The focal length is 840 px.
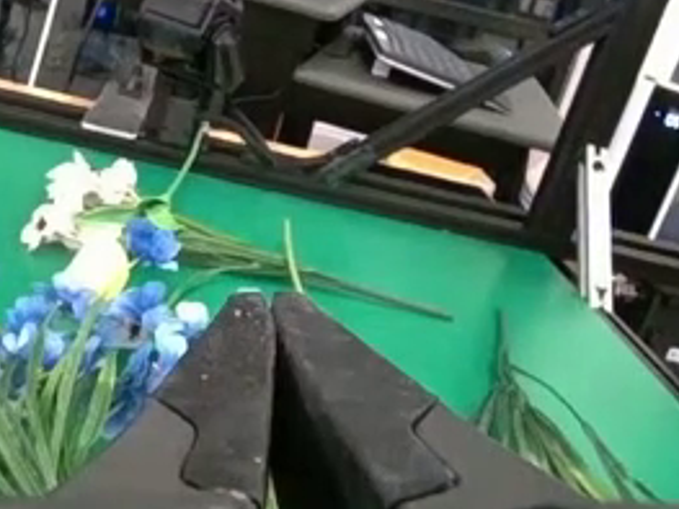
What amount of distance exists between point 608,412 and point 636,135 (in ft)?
5.546

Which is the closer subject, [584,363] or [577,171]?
[584,363]

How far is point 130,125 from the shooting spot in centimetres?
79.2

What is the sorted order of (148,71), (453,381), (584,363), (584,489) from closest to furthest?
(584,489) < (453,381) < (584,363) < (148,71)

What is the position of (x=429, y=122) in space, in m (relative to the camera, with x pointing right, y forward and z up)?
(0.081, 0.810, 0.125)

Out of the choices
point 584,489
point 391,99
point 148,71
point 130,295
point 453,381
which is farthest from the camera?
point 391,99

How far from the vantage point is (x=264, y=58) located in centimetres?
108.1

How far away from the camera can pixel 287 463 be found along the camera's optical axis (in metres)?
0.089

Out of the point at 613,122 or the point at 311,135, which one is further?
the point at 311,135

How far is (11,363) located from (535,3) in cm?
361.1

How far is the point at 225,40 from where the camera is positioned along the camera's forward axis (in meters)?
0.706

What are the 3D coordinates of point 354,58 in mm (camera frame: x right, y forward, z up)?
(18, 1207, 283)

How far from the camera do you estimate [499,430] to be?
0.515 meters

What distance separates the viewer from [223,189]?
29.90 inches

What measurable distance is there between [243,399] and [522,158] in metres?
1.040

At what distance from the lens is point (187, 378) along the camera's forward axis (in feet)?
0.258

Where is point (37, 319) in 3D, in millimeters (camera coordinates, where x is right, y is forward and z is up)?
(-146, 388, -32)

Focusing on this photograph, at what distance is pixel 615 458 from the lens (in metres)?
0.511

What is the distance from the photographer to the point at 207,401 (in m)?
0.074

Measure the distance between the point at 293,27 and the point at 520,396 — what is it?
690mm

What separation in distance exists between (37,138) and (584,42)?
51.0 centimetres

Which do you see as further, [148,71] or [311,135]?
[311,135]

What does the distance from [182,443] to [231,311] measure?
3.3 centimetres
